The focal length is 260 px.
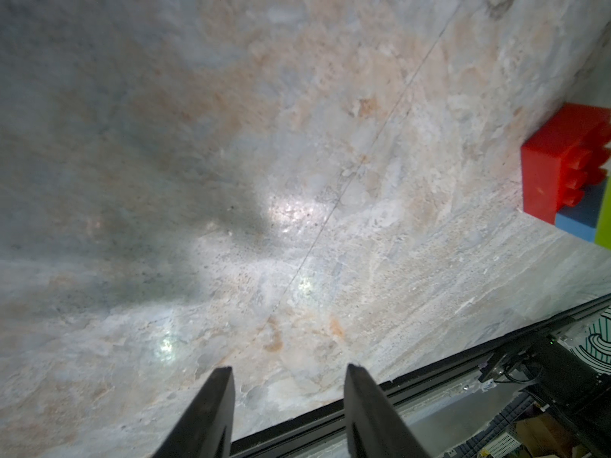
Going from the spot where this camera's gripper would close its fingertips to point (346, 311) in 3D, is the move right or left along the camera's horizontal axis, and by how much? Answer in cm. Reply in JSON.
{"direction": "right", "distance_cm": 3.1}

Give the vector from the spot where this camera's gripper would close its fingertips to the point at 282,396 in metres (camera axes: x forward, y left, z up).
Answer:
(0.085, 0.010, -0.059)

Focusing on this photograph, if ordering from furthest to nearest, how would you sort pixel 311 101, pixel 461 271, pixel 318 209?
pixel 461 271 > pixel 318 209 > pixel 311 101

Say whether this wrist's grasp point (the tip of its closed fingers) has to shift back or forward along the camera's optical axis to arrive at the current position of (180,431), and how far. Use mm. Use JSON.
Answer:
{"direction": "back", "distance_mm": 32}

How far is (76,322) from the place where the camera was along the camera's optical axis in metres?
0.087

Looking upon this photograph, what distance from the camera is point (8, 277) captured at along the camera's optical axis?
7.1 cm

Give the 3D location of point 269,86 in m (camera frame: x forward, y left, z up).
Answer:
(0.079, 0.012, 0.041)

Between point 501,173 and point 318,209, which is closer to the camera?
point 318,209

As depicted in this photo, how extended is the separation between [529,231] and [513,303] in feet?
0.376

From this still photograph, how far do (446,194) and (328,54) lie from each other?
0.324 ft

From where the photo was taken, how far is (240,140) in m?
0.083

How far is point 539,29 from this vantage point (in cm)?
11.6

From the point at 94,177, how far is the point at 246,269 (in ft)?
0.201

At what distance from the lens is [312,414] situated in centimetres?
21.8

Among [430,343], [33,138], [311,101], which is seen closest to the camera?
[33,138]

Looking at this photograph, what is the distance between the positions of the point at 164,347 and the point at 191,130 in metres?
0.091

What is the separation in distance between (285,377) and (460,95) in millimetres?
175

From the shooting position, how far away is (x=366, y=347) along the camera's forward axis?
19.7 centimetres

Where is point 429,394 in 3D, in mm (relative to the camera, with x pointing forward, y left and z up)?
(330, -154, -194)

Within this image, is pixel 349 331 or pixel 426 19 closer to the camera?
pixel 426 19

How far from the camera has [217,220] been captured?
9.3 cm

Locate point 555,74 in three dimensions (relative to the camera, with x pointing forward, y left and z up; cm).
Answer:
(13.4, -12.0, 7.0)

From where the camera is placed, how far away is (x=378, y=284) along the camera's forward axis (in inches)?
6.31

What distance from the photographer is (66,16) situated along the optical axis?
0.054 m

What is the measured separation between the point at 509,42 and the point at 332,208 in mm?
95

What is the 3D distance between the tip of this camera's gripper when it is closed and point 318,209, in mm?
63

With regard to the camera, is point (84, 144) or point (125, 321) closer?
point (84, 144)
